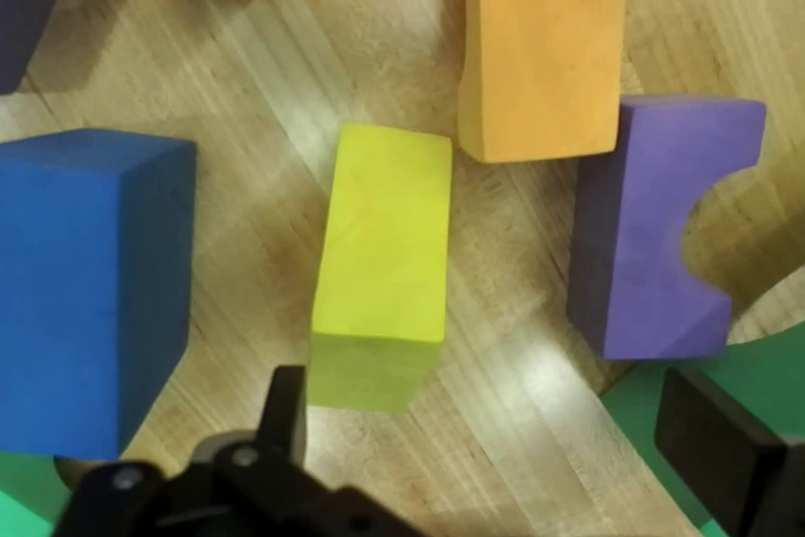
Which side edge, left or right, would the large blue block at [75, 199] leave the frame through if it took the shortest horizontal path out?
left
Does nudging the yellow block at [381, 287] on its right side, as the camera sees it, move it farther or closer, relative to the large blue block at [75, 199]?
closer
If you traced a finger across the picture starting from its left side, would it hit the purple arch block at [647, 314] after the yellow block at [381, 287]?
yes
